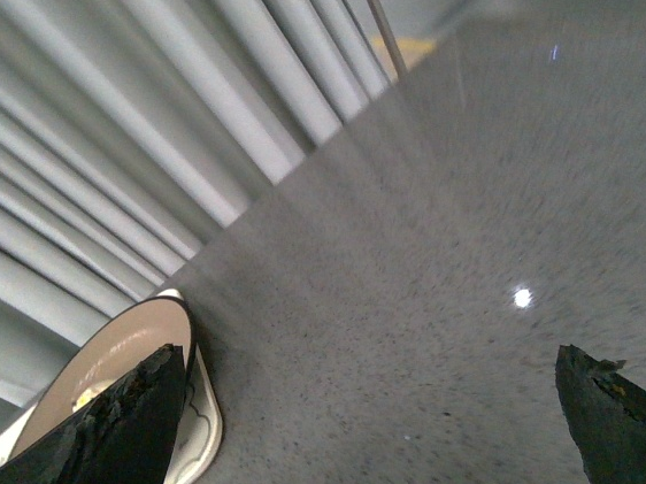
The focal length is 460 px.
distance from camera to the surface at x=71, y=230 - 51.6 centimeters.
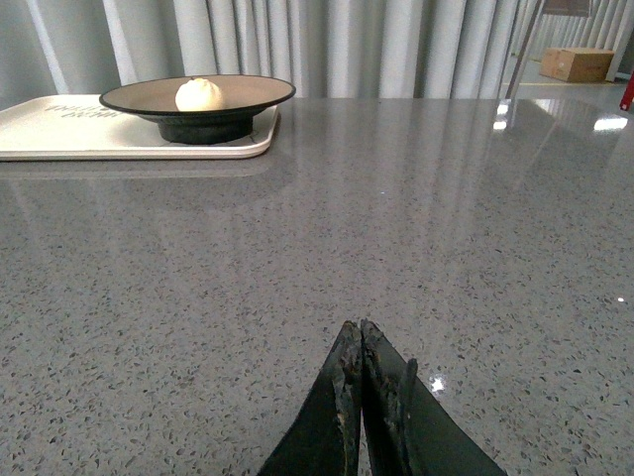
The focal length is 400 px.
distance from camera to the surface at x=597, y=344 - 19.5 centimeters.
